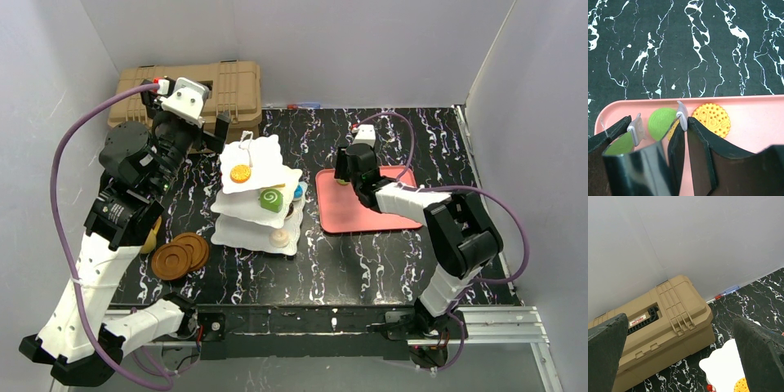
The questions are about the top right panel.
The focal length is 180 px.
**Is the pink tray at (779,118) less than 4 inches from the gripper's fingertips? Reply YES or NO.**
NO

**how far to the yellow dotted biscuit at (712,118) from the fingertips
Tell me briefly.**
Estimated at 3.5 inches.

